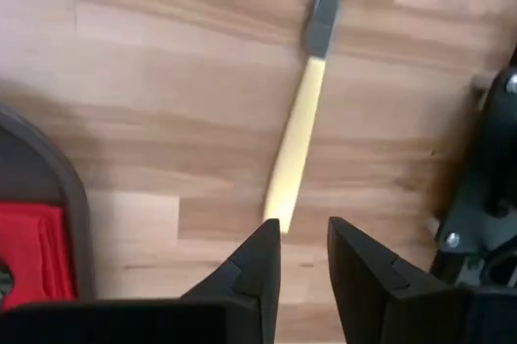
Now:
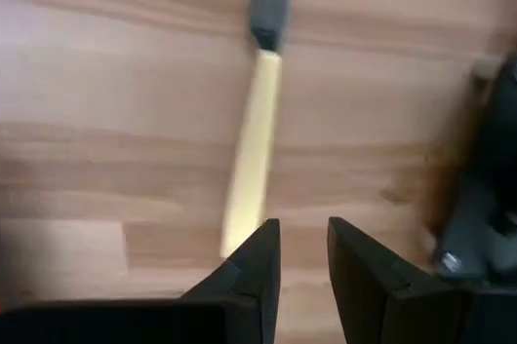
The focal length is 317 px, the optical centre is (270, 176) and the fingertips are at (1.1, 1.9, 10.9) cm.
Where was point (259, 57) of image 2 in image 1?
[308, 63]
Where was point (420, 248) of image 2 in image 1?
[426, 230]
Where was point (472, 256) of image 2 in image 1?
[469, 238]
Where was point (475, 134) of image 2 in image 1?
[474, 133]
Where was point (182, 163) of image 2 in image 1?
[236, 147]
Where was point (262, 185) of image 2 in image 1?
[302, 172]
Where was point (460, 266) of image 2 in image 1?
[459, 243]
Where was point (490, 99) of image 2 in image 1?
[485, 106]
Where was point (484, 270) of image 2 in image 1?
[478, 250]
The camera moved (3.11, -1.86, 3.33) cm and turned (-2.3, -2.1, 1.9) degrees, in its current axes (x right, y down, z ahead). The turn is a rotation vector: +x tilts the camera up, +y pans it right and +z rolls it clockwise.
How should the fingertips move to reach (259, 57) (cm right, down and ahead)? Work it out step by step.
Same point in image 1: (308, 63)
Lens distortion: small
With the camera's turn undone = (308, 63) rotated by (2.3, 2.1, -1.9) degrees = (316, 46)
Shift in x = 316 − 259 = 57 px
Pixels from centre = 316 − 270 = 46 px
Depth = (focal length × move right − pixels from centre × move ahead) ÷ shift = (317 × 3.11 − 46 × 3.33) ÷ 57 = (985.87 − 153.18) ÷ 57 = 832.69 ÷ 57 = 14.6 cm
Right of the camera = (x − centre x) × depth ÷ focal length = (259 − 270) × 14.6 ÷ 317 = -0.5 cm
Down from the camera = (y − centre y) × depth ÷ focal length = (57 − 176) × 14.6 ÷ 317 = -5.5 cm
From the fingertips = (right, down, depth) − fingertips = (-0.5, -5.5, 14.6) − (1.1, 1.9, 10.9) = (-1.6, -7.4, 3.7) cm
Between the fingers? no
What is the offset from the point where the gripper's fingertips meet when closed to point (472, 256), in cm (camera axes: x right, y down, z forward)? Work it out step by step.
Same point in image 1: (469, 238)
Lens distortion: small
With the camera's turn undone = (469, 238) rotated by (2.3, 2.1, -1.9) degrees = (486, 219)
Shift in y = 219 − 256 = -37 px
Pixels from centre = 219 − 176 = 43 px
Depth = (focal length × move down − pixels from centre × move ahead) ÷ shift = (317 × (-1.86) − 43 × 3.33) ÷ (-37) = (-589.62 − 143.19) ÷ (-37) = -732.81 ÷ (-37) = 19.8 cm
Right of the camera = (x − centre x) × depth ÷ focal length = (472 − 270) × 19.8 ÷ 317 = 12.6 cm
Down from the camera = (y − centre y) × depth ÷ focal length = (256 − 176) × 19.8 ÷ 317 = 5.0 cm
From the fingertips = (right, down, depth) − fingertips = (12.6, 5.0, 19.8) − (1.1, 1.9, 10.9) = (11.5, 3.1, 8.9) cm
Between the fingers? no
